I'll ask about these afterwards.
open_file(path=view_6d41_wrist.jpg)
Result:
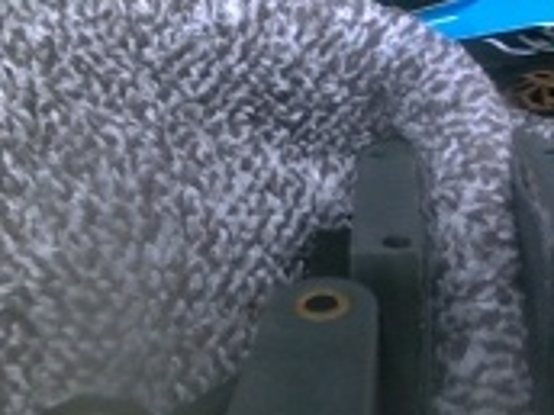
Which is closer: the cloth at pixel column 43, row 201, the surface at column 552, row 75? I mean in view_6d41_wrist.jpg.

cloth at pixel column 43, row 201

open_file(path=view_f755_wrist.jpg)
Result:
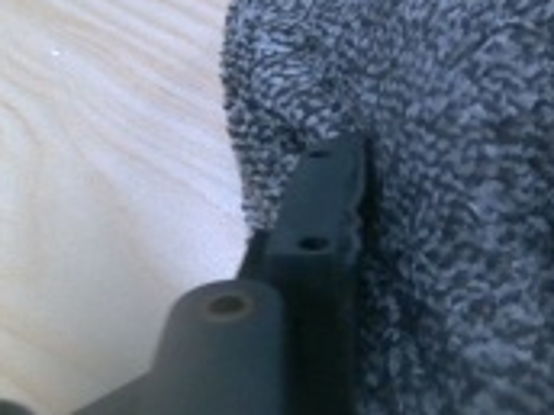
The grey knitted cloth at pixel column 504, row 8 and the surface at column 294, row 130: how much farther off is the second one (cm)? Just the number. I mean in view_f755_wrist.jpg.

3.2

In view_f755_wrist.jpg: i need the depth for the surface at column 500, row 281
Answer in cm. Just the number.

8.2

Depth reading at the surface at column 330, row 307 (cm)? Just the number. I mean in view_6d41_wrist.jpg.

6.8

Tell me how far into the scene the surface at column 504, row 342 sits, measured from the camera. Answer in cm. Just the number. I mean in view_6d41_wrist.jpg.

7.1

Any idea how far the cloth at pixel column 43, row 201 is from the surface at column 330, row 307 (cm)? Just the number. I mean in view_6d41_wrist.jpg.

3.1

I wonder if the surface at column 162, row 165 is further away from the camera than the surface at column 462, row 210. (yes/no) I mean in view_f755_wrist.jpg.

yes

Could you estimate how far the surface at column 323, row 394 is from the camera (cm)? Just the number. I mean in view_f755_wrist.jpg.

7.8

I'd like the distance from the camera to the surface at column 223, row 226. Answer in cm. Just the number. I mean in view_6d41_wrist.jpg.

8.1

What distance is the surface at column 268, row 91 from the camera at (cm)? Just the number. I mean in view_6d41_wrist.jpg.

8.1

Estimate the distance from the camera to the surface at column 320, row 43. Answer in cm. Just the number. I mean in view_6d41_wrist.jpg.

7.9

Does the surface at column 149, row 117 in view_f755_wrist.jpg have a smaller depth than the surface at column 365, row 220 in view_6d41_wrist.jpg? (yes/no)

no

